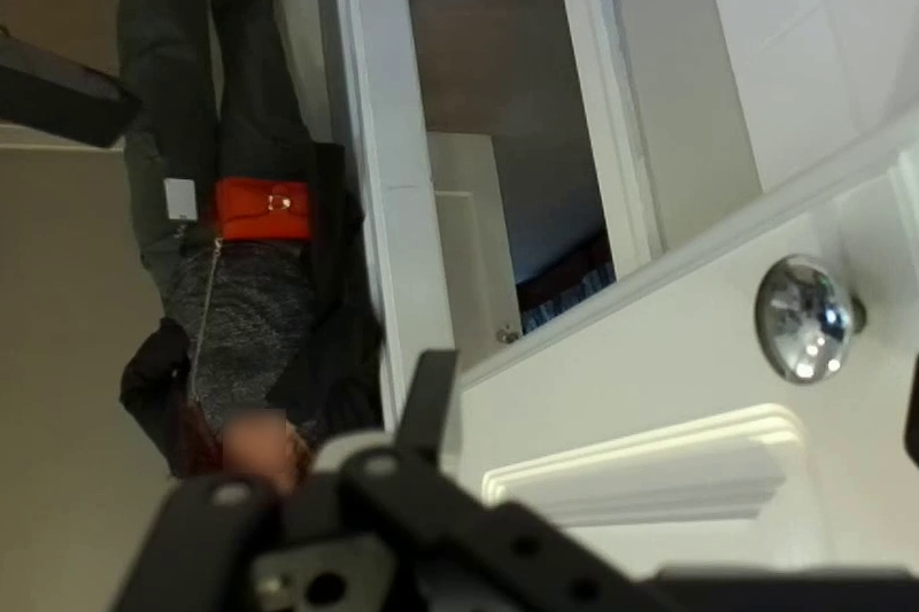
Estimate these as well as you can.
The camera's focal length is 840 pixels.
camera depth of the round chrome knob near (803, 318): 21 cm.
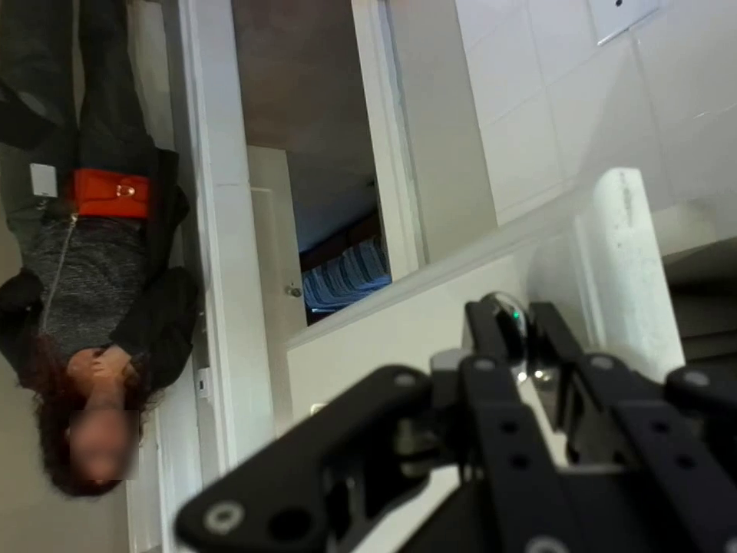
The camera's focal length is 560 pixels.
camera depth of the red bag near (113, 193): 153 cm.
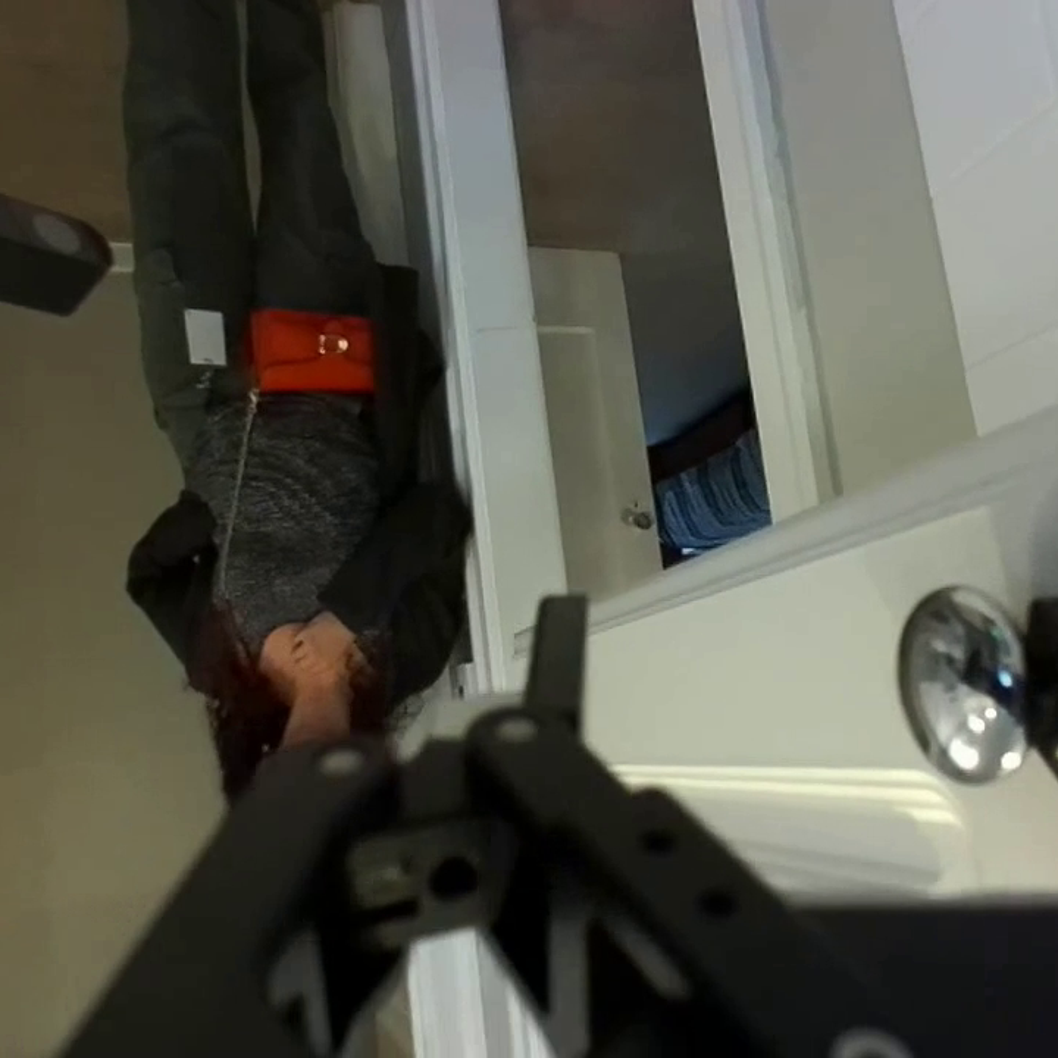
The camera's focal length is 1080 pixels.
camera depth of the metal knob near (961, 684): 18 cm.
